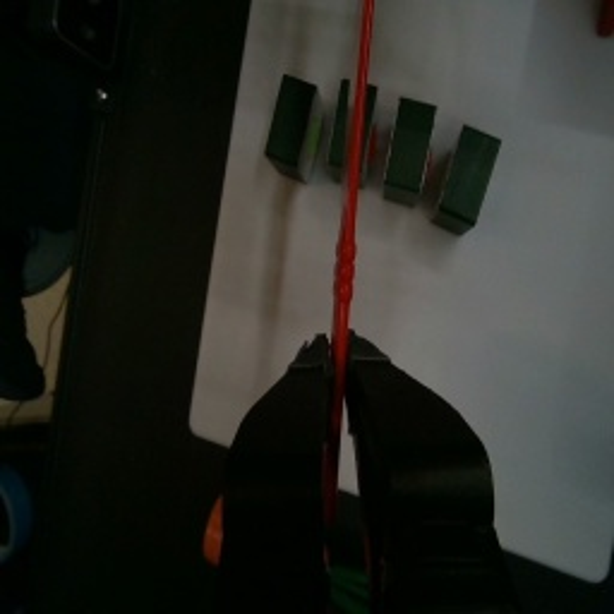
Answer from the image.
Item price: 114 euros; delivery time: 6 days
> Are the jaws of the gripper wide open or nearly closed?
The jaws of the gripper are nearly closed.
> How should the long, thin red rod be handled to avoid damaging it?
Gently, without bending it
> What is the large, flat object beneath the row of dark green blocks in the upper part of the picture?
A white board with rounded corners
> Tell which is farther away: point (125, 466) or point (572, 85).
point (125, 466)
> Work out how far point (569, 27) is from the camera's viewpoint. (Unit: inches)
approximately 8.5 in
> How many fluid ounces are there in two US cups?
There are 16 US fluid ounces in two US cups.
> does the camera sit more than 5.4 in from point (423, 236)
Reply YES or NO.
YES
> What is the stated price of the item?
The stated price of the item is 114 euros.
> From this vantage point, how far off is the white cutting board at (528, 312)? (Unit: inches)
approximately 8.8 in
